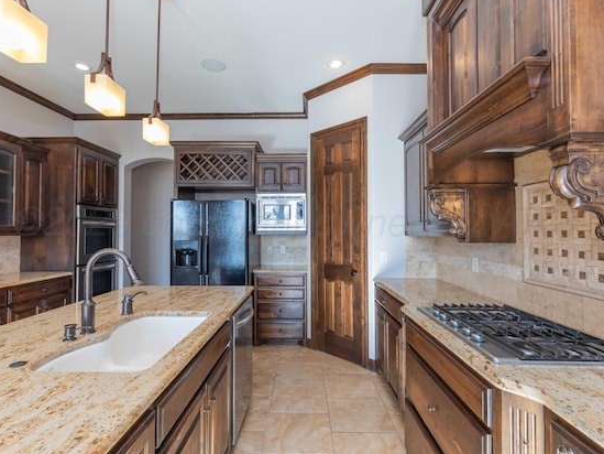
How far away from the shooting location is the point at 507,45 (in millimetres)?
1236

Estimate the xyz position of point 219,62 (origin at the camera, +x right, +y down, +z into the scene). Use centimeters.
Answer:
(-82, -164, 320)

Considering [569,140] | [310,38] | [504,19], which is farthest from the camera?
[310,38]

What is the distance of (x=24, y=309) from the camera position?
305 centimetres

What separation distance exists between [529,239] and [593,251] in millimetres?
449

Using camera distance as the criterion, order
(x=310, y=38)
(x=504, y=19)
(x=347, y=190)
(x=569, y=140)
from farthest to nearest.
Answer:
(x=347, y=190), (x=310, y=38), (x=504, y=19), (x=569, y=140)

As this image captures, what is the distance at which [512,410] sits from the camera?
1.02 m

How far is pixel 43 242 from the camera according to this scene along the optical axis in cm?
369

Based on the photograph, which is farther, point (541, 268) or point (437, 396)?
point (541, 268)

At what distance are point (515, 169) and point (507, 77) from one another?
1.14 m

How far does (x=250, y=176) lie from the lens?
4.13m

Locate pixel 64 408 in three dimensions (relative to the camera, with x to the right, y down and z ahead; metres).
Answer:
(-0.57, 0.43, 0.77)

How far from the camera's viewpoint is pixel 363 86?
3.37 meters

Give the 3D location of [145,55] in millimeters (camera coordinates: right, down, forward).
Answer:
(-1515, -1659, 3098)

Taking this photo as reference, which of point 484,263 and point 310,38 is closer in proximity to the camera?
point 484,263

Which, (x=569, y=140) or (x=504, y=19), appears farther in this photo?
(x=504, y=19)

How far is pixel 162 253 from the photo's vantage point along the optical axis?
557 cm

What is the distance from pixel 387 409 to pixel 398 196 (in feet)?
6.18

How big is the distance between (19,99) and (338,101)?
12.3 feet

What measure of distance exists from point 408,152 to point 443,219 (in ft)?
3.36

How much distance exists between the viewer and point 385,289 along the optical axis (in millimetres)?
2730

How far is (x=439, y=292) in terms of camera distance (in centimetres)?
247

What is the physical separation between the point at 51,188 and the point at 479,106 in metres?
4.37
